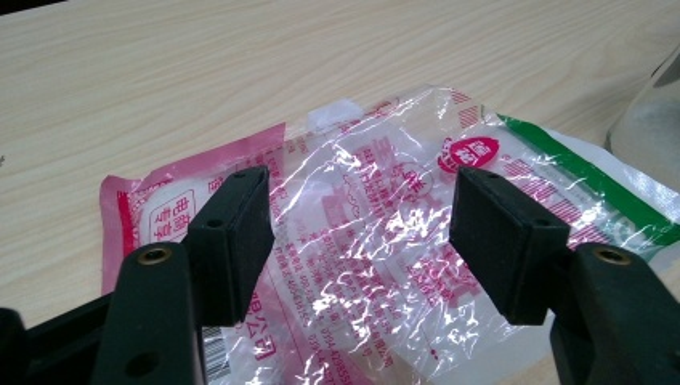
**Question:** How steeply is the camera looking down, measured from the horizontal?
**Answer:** 53 degrees.

